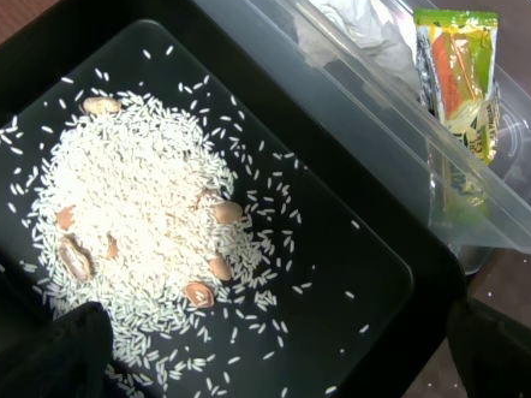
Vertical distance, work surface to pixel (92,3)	2.8 cm.
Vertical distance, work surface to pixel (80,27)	2.0 cm.
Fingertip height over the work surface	13.8 cm.
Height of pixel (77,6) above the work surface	3.3 cm.
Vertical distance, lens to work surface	23.6 cm.
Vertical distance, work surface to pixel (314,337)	0.0 cm.
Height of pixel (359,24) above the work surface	3.3 cm.
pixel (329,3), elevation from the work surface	3.4 cm.
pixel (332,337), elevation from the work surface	0.0 cm.
